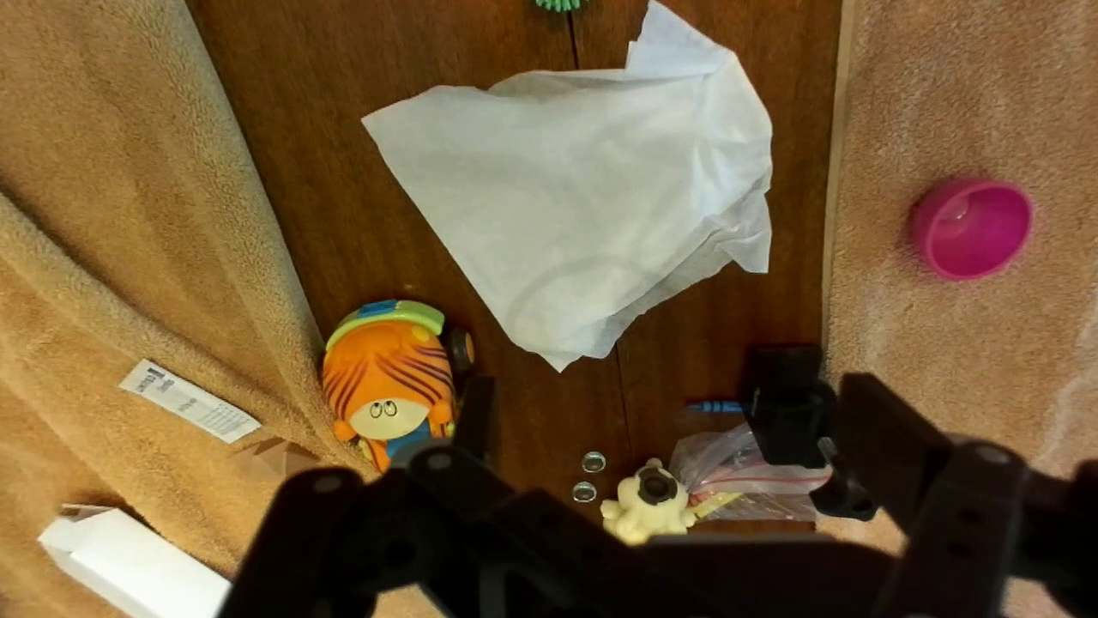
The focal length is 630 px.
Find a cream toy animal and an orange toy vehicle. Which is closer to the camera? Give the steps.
Cream toy animal: at (649, 511), depth ≈ 44.5 cm
Orange toy vehicle: at (390, 367), depth ≈ 36.3 cm
Depths: 36.3 < 44.5
Closer to the camera: orange toy vehicle
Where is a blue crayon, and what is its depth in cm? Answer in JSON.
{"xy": [714, 406], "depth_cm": 45.6}
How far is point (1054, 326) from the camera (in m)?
0.431
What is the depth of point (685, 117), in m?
0.323
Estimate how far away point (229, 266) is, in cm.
38.3
